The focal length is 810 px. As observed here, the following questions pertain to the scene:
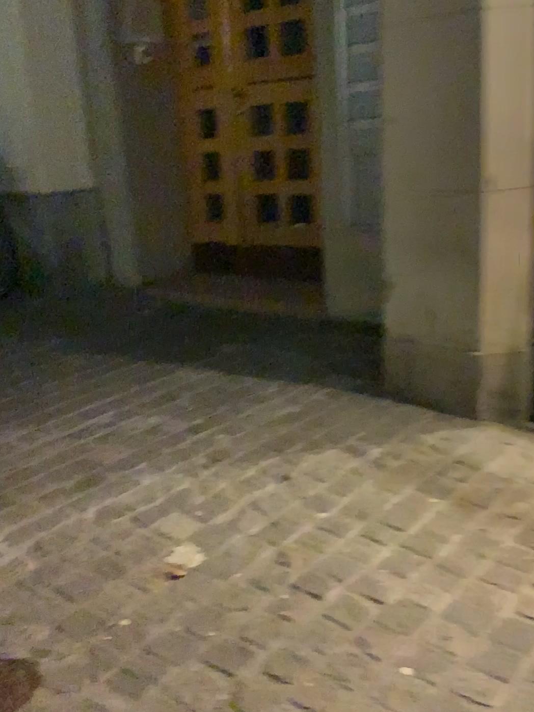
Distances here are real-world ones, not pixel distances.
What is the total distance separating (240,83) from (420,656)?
3.35 metres

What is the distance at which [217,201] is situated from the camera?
4.56 meters

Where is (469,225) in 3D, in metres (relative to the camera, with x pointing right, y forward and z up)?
(0.65, 2.58, 0.42)

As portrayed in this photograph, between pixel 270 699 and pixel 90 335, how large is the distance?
8.54 feet

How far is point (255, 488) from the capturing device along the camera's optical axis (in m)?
2.35

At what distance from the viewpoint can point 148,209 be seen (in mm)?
4675

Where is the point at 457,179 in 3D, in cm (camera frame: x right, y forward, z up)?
(61, 256, 57)

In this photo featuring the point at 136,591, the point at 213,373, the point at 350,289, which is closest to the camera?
the point at 136,591

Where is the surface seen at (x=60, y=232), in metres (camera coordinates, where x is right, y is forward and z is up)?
(-1.14, 4.48, 0.68)

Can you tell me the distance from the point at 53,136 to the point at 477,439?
9.59ft

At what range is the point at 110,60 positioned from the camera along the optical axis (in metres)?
4.32

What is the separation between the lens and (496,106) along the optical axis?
248cm

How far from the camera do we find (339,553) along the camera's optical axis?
2.02 metres

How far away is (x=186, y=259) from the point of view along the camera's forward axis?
15.9ft

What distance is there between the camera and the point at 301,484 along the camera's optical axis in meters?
2.36

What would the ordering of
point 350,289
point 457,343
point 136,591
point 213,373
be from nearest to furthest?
point 136,591 → point 457,343 → point 213,373 → point 350,289

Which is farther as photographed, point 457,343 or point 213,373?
point 213,373

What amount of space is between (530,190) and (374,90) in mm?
876

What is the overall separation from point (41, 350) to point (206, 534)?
1873 mm

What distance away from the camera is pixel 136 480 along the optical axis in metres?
2.43

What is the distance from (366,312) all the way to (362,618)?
198cm

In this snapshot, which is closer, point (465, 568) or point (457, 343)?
point (465, 568)

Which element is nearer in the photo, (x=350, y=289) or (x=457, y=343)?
(x=457, y=343)
